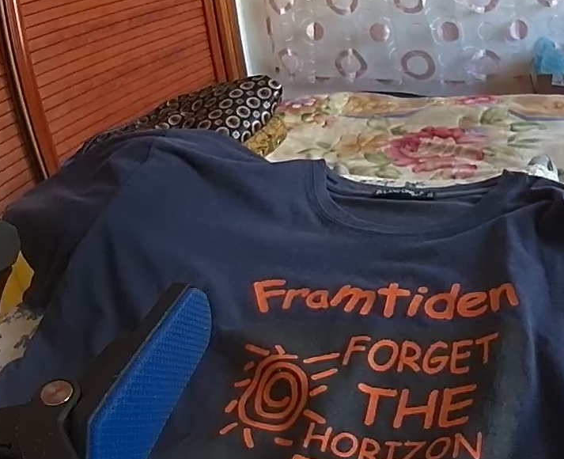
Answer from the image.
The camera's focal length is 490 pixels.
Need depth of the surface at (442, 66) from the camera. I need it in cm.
203.5 cm
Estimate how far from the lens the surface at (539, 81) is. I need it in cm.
175.8 cm
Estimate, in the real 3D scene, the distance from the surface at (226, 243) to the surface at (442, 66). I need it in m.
1.915 m
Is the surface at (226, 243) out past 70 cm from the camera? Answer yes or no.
no
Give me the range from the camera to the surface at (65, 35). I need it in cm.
94.3 cm
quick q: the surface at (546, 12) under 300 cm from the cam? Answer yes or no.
yes
